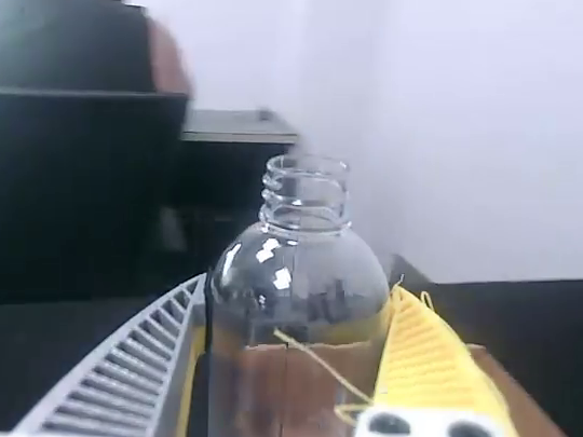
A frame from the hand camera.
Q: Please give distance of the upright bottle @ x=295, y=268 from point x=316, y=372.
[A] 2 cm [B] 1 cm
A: [A]
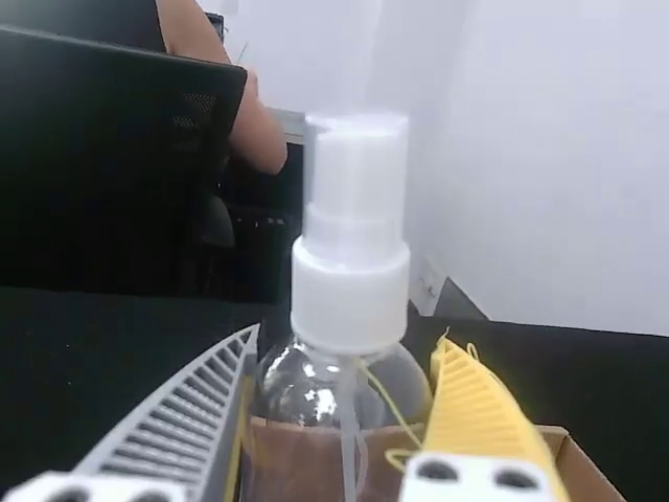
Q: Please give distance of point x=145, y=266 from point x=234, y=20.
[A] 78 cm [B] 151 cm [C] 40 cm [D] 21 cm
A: [B]
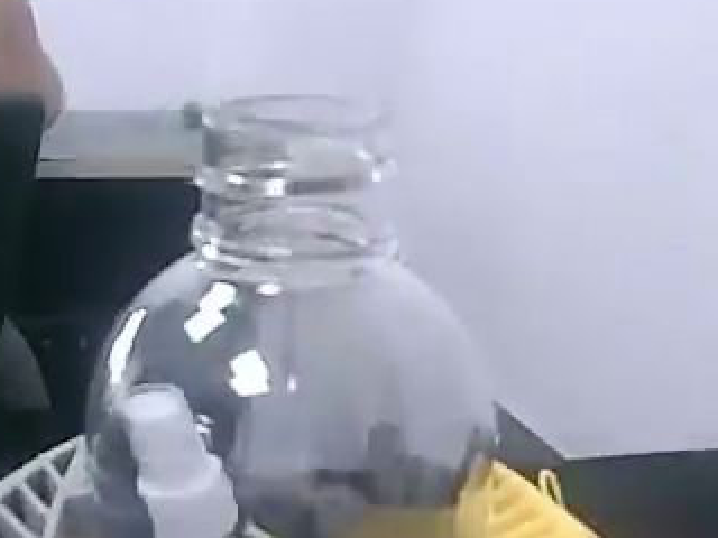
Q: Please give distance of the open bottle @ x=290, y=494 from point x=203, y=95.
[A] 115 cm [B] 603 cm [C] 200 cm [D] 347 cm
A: [C]
